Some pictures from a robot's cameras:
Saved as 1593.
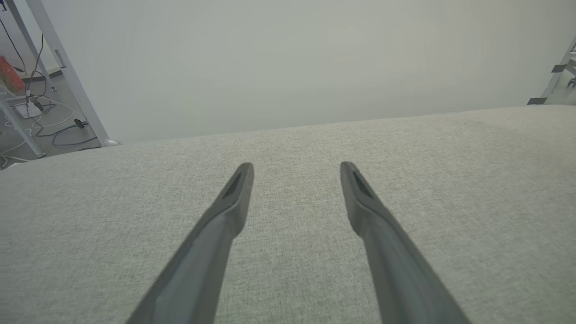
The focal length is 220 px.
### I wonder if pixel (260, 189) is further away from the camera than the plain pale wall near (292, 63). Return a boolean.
False

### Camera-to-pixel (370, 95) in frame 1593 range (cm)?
52.7 centimetres.

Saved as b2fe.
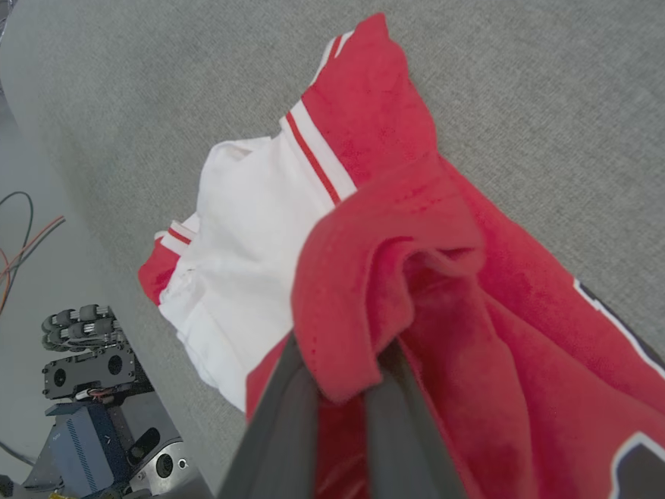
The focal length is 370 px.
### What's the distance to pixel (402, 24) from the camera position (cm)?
18.3 centimetres.

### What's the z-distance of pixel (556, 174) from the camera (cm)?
14.7 centimetres.

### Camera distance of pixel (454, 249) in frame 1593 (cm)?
14.2 centimetres.

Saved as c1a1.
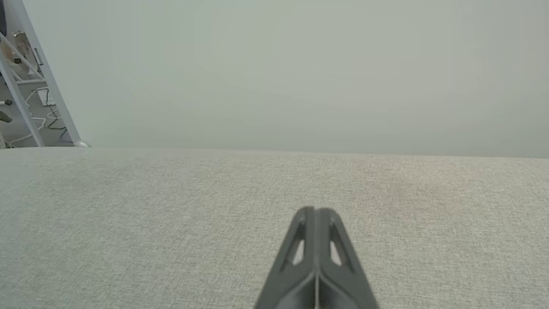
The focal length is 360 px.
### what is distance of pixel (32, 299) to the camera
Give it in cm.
27.9 centimetres.

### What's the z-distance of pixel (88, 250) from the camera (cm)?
32.1 centimetres.

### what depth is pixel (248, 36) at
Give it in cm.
63.3 centimetres.

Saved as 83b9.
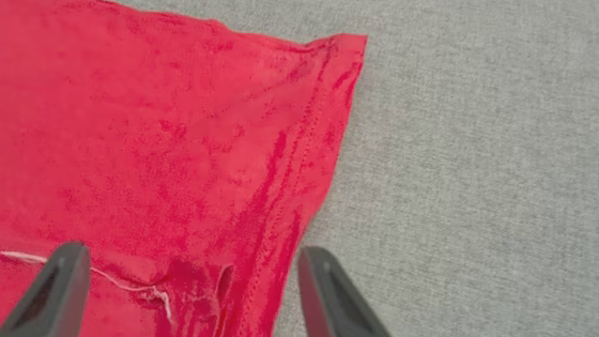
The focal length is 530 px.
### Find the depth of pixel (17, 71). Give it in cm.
23.1 centimetres.

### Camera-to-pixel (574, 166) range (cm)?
24.8 centimetres.

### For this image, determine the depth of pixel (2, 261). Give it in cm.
17.9 centimetres.

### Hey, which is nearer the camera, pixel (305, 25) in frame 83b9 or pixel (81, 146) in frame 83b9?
Pixel (81, 146) in frame 83b9.

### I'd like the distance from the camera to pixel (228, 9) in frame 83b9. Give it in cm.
27.9 centimetres.

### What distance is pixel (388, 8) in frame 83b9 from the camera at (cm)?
29.8 centimetres.

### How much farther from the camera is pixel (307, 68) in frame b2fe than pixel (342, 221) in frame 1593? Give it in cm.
3.5 centimetres.

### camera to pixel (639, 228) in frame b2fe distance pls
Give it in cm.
13.5 centimetres.

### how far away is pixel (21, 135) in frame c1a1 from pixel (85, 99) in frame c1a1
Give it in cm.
113.9 centimetres.

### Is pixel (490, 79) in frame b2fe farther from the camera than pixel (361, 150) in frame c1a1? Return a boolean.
False

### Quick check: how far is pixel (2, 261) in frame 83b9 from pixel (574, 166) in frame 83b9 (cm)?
23.5 centimetres.

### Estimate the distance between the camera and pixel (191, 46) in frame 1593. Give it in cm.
43.3 centimetres.

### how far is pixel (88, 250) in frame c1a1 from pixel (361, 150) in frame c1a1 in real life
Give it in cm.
47.8 centimetres.

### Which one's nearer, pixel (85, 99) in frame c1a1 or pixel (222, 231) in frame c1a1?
Pixel (222, 231) in frame c1a1.

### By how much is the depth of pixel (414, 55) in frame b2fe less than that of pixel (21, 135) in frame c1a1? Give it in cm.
153.1 centimetres.

